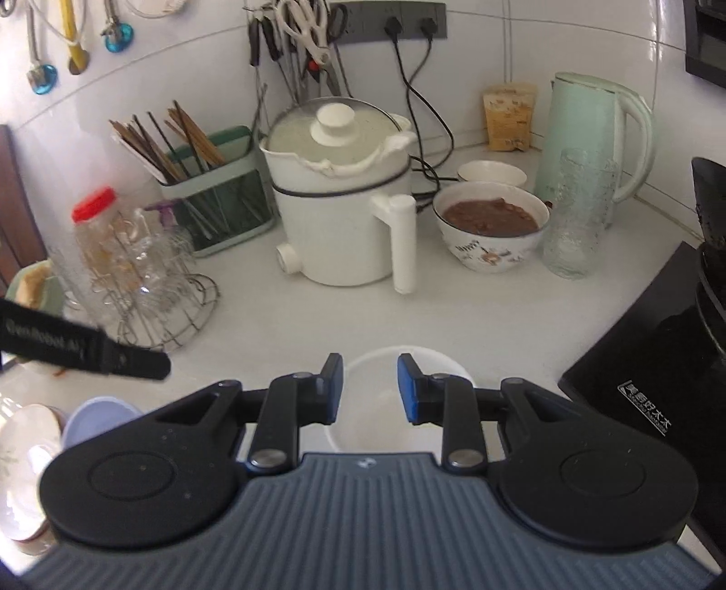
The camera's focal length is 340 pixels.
the spot at pixel 450,295 observed depth: 38.6 centimeters
the spot at pixel 408,243 observed depth: 32.9 centimeters
the spot at pixel 344,82 observed depth: 50.3 centimeters
the spot at pixel 640,412 observed depth: 22.0 centimeters
the spot at pixel 649,349 observed depth: 26.9 centimeters
the spot at pixel 546,34 observed depth: 54.8 centimeters
the spot at pixel 193,56 range from camera: 40.8 centimeters
